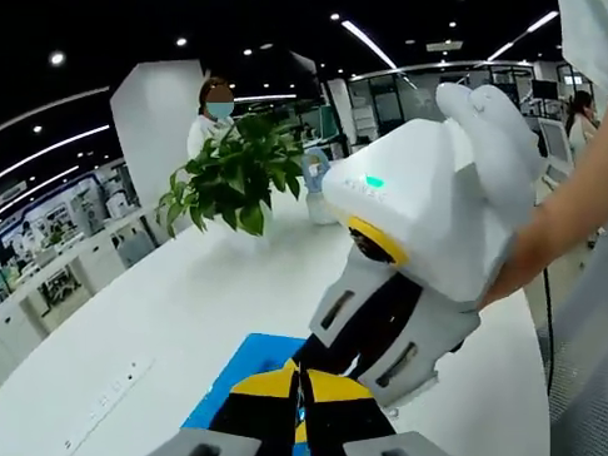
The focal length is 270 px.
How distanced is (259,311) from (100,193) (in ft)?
17.069

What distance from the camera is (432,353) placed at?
0.101 m

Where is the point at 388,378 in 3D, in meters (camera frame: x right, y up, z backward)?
(0.042, -0.074, -0.110)

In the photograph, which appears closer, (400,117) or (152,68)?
(152,68)

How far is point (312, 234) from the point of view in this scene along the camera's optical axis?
0.691 metres

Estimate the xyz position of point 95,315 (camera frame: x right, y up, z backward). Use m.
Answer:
(-0.623, -0.252, -0.572)

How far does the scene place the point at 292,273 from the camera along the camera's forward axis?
53.9cm

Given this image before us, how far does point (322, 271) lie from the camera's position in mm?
521

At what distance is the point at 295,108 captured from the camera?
511.1cm

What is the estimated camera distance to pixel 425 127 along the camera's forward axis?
0.275 ft

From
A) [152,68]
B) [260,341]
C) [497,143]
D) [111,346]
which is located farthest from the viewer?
[152,68]

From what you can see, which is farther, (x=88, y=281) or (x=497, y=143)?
(x=88, y=281)

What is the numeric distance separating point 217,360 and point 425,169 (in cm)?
39.7

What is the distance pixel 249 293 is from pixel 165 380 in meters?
0.240

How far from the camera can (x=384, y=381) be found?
111 mm

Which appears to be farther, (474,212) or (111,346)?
(111,346)

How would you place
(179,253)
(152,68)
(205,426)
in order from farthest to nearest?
1. (152,68)
2. (179,253)
3. (205,426)

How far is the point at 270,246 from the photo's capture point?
0.695 metres

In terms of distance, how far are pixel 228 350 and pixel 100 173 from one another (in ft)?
17.610

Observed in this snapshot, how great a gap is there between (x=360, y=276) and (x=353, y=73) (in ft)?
20.492

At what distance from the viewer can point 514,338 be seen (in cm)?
23.1

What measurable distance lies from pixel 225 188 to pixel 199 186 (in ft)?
0.229

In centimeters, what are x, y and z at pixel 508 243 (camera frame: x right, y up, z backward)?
(7.1, -0.5, -7.2)
